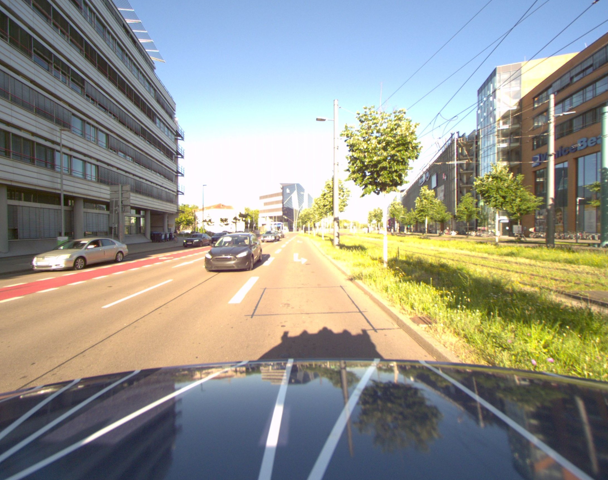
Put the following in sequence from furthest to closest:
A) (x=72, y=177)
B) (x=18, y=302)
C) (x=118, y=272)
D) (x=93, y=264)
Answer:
(x=72, y=177)
(x=93, y=264)
(x=118, y=272)
(x=18, y=302)

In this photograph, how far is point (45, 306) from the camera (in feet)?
19.5

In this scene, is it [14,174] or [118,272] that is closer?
[118,272]

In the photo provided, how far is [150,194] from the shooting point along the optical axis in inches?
1198

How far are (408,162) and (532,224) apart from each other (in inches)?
1881

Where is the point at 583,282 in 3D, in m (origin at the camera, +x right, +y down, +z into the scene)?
(9.01, 1.35, 8.82)

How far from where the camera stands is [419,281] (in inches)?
319

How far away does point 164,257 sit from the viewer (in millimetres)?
16728

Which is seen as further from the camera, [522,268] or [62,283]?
[522,268]

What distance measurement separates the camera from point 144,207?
29037mm

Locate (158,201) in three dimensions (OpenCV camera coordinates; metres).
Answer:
(-19.40, -5.07, 32.73)

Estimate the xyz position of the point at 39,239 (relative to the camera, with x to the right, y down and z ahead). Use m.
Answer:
(-18.26, -0.01, 16.59)

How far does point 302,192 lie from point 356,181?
6719 centimetres

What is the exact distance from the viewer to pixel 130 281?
899 cm

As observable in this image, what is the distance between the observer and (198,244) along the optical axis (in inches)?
998

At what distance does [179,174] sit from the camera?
43636 millimetres

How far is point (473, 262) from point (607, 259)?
5791 mm

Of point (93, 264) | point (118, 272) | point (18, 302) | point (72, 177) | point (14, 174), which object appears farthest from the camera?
point (72, 177)

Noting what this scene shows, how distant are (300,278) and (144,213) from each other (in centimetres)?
3101

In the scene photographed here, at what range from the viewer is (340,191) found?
1988 cm

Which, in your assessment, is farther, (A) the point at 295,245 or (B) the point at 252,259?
(A) the point at 295,245

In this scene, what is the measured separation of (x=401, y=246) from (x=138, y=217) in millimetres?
29977

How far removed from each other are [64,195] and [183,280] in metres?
16.7
